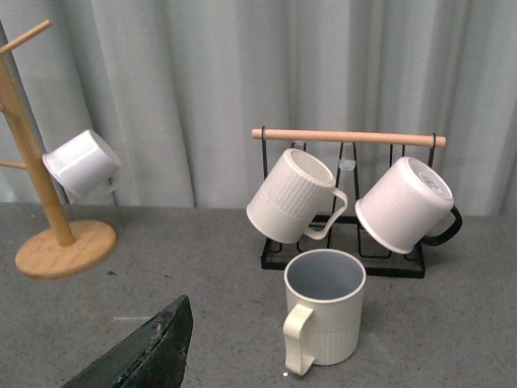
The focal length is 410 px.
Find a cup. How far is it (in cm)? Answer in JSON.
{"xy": [323, 277], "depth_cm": 45.8}
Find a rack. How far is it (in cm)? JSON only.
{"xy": [348, 237], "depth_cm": 63.3}
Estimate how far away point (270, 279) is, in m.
0.545
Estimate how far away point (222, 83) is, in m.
0.599
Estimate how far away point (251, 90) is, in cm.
59.5
